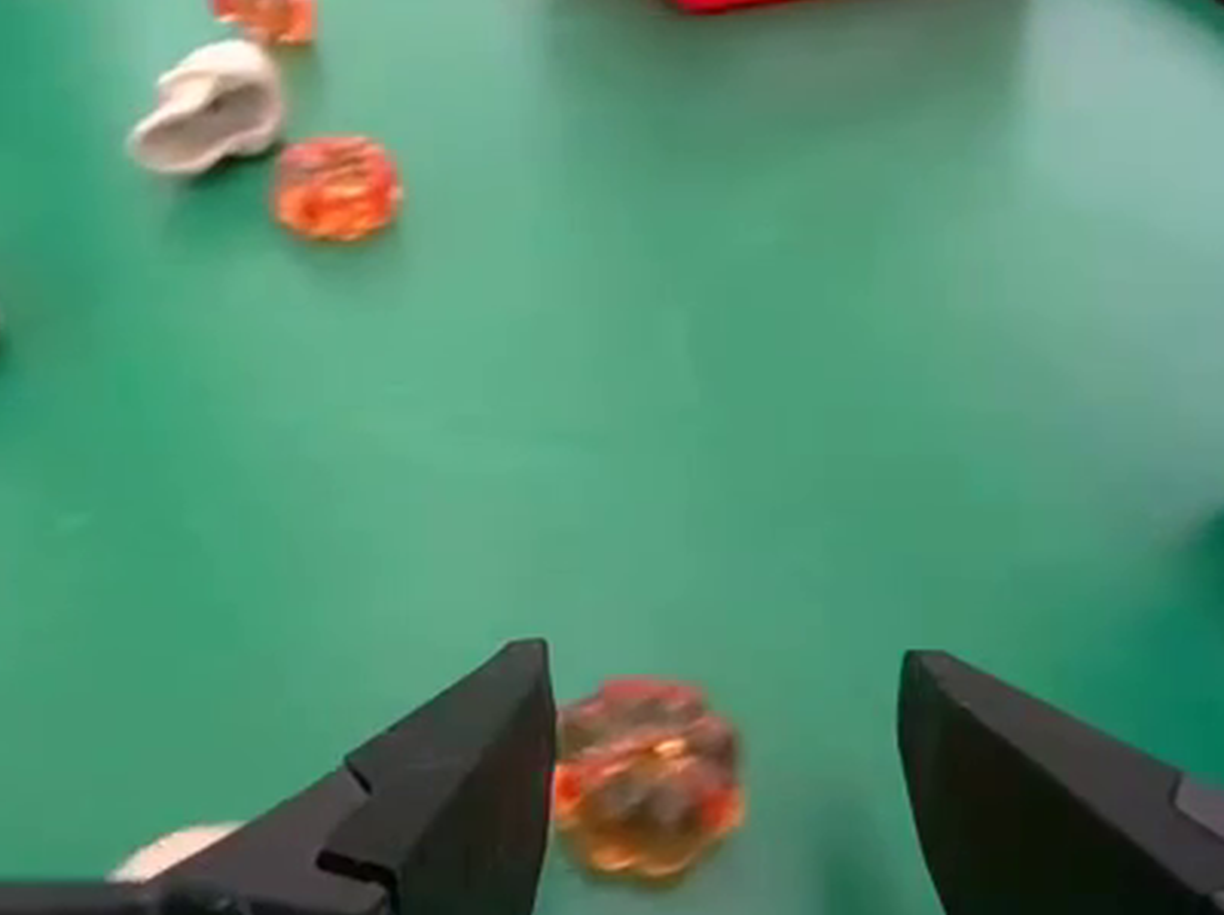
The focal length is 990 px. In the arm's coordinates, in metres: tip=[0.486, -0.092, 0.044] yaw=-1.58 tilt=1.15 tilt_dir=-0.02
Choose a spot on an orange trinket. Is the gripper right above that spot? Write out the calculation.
Orange trinket: at (645, 776)
Where the gripper would land: (726, 750)
Error right in the image ≈ -0.010 m
Error up in the image ≈ -0.004 m
Image right, in the arm's axes = (cos(yaw), sin(yaw)) = (cos(-1.58), sin(-1.58)) = (-0.009, -1.000)
Image up, in the arm's axes = (-sin(yaw), cos(yaw)) = (1.000, -0.009)
Move = error right × image right + error up × image up = -0.010 × (-0.009, -1.000) + (-0.004) × (1.000, -0.009) = (-0.004, 0.010) m
Target = tip + move = (0.486, -0.092) + (-0.004, 0.010) = (0.482, -0.082) m
Distance to move = √((-0.004)² + 0.010²) = 0.011 m
Lined up (within 0.02 m)? 0.011 < 0.02, so yes
